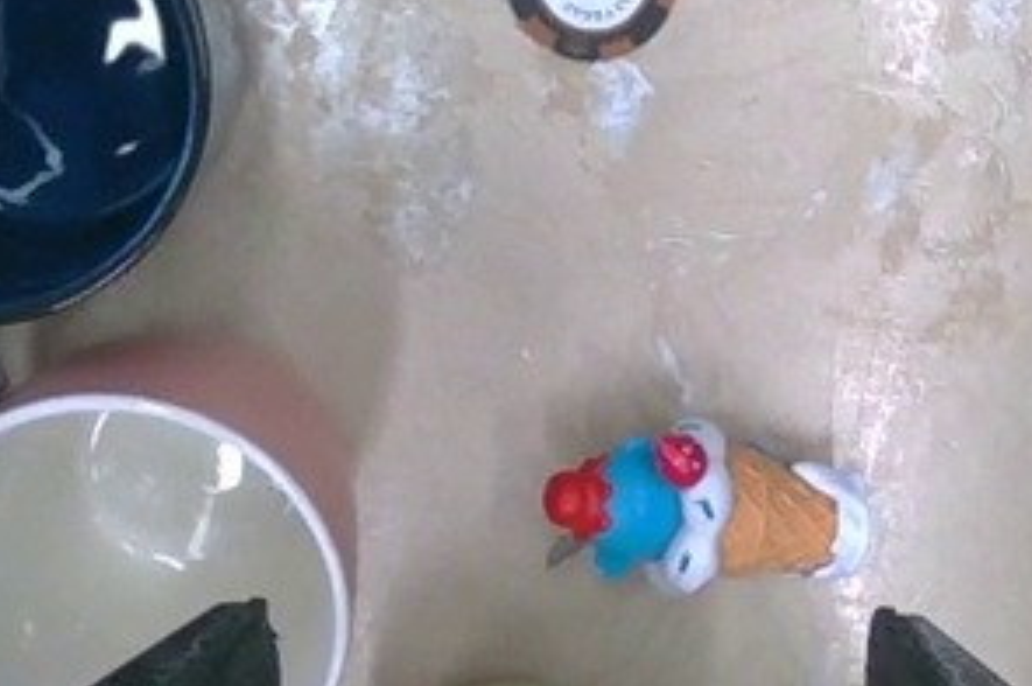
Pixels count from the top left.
- If the pink mug at column 138, row 502 were knocked directly away from the ice-cream toy at column 683, row 505, would it slide toward the right or left edge of the picture?
- Left
- Which of the pink mug at column 138, row 502 or the ice-cream toy at column 683, row 505 could be slid right, as the camera sees it, without getting any closer to the other?
- The ice-cream toy
